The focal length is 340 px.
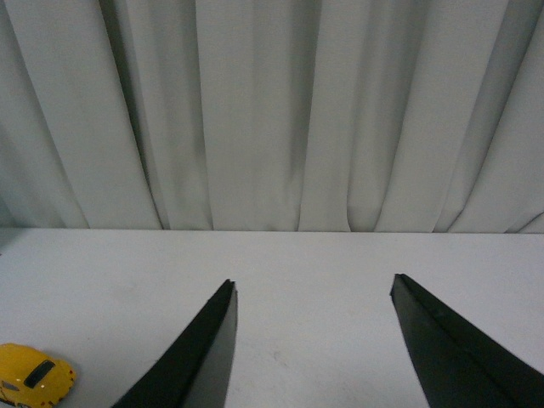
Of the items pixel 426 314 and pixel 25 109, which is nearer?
pixel 426 314

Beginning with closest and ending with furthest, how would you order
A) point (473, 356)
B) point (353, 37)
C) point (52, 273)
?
1. point (473, 356)
2. point (353, 37)
3. point (52, 273)

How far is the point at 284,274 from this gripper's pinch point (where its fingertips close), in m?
0.401

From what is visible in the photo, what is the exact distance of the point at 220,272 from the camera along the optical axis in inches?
19.56

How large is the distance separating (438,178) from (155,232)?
18.07 inches

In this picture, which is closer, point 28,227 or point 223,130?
point 223,130

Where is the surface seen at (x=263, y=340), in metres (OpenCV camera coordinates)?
(-0.011, 0.155, 0.395)

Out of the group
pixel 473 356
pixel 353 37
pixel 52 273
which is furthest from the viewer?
pixel 52 273

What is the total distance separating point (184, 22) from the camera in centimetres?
39.4

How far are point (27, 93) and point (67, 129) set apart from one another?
64 mm

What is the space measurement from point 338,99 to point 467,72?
15.1 centimetres

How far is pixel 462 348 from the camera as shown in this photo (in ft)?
0.220

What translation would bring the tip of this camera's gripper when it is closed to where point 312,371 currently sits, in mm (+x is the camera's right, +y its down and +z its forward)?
(35, 153, 262)

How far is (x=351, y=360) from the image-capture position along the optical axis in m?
0.374

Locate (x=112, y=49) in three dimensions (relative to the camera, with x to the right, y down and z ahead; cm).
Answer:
(-20.9, -20.7, 43.9)

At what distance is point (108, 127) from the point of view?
1.520ft

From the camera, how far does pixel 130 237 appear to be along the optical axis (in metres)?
0.566

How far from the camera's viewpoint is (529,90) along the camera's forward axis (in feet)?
1.351

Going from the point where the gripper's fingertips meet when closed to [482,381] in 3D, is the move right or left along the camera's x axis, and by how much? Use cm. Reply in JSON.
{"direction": "right", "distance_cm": 3.0}

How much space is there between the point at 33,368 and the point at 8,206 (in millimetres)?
370

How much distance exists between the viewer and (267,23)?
15.24 inches

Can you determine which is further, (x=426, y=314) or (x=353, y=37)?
(x=353, y=37)

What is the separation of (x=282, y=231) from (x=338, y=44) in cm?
30.9

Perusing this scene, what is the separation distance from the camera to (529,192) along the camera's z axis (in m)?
0.510

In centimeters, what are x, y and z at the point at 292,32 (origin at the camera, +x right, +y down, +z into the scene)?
(2.4, -20.8, 40.0)

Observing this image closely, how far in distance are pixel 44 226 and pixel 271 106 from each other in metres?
0.456

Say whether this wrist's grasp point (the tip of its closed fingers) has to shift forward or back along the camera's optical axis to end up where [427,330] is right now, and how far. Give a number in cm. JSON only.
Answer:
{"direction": "back", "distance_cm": 2.2}
